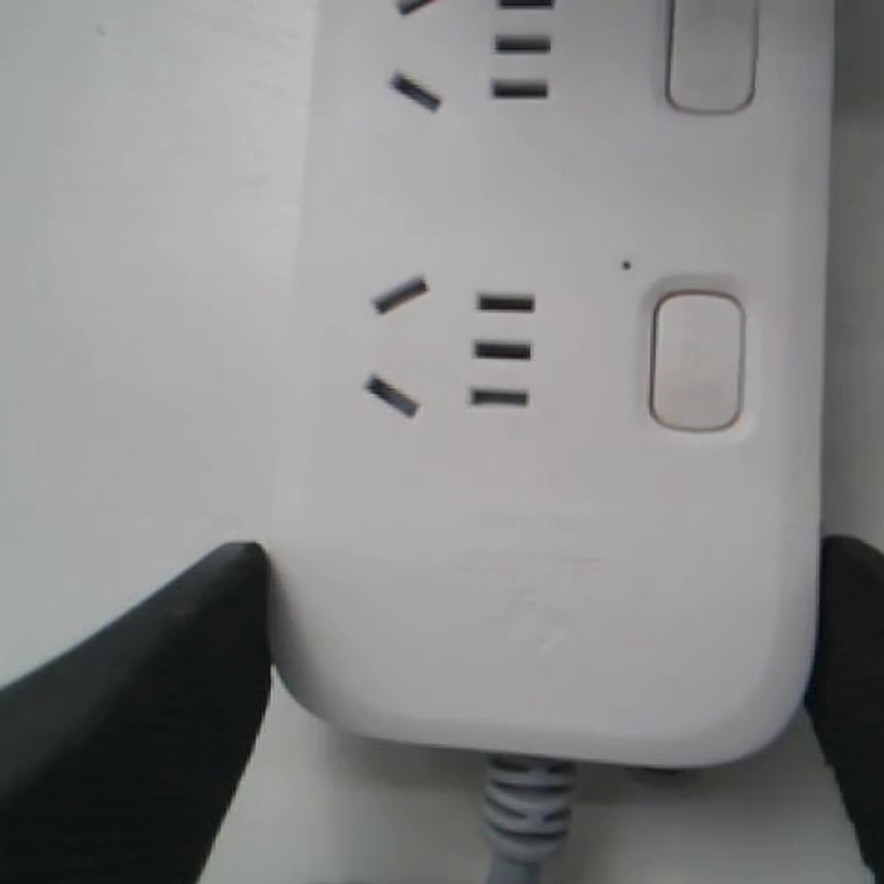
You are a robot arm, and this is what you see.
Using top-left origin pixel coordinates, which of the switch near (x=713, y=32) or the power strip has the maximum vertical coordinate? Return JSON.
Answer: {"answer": "the power strip"}
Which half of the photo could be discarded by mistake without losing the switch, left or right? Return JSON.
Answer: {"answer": "left"}
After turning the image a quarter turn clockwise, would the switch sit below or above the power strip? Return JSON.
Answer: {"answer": "below"}
